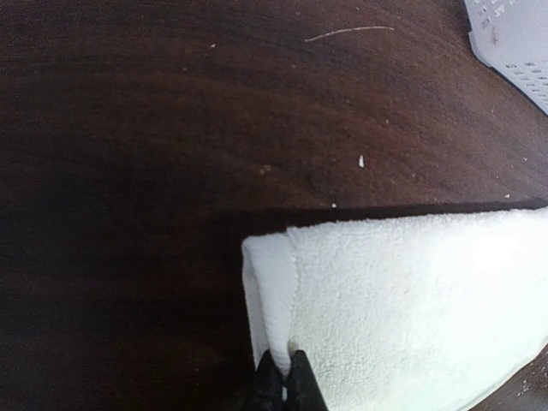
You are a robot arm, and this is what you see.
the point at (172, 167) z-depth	3.4 in
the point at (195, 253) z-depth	3.5 in
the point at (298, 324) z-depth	3.6 in
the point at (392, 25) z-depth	4.6 in
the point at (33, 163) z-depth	2.8 in
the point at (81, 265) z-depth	3.0 in
